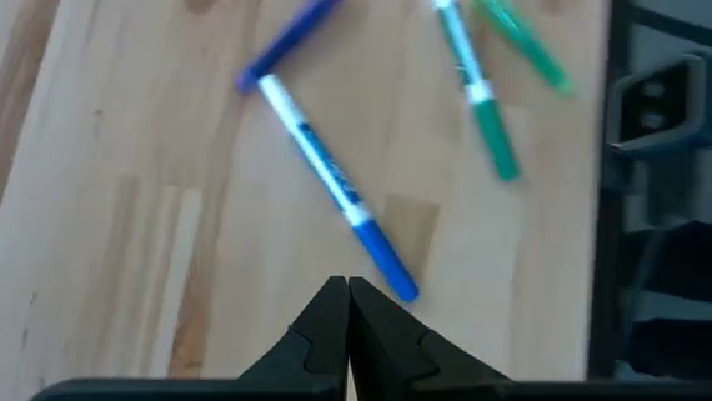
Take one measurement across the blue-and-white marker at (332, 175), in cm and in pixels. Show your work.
Physical size: about 14.0 cm
Edge pixels: (266, 75), (413, 298)
Size in the image = sqrt((413 - 266)^2 + (298 - 75)^2) = 267 px
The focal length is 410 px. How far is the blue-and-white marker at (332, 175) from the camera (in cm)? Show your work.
Depth = focal length * physical size / size in the image = 410 * 14.0 / 267 = 21.5 cm
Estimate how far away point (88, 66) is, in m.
0.199
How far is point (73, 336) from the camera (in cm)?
18.4
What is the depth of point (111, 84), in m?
0.201
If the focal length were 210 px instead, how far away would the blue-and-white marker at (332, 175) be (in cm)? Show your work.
Depth = focal length * physical size / size in the image = 210 * 14.0 / 267 = 11.0 cm
